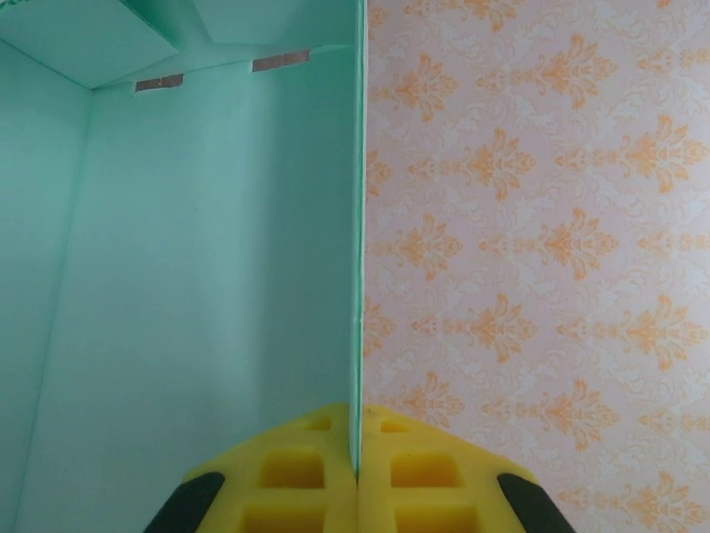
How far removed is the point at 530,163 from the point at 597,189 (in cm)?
5.7

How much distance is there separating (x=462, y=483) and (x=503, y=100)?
369 millimetres

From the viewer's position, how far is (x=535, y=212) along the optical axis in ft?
1.206

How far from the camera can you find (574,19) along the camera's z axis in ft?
1.162

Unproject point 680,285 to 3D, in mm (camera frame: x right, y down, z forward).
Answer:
(255, 18, 340)

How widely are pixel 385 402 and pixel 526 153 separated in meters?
0.257

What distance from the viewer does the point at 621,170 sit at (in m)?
0.349

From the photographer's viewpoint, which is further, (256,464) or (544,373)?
(544,373)

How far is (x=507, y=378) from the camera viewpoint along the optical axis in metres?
0.379

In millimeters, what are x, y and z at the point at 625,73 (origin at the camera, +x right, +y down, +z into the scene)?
(214, -152, 346)

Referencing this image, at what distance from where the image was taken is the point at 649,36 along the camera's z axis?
1.116 ft

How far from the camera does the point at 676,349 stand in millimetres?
343

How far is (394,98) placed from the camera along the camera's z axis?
395mm

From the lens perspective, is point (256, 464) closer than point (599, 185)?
Yes

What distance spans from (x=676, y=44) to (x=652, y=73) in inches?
1.00

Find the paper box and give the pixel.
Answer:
[200, 278]

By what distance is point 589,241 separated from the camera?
0.357 m
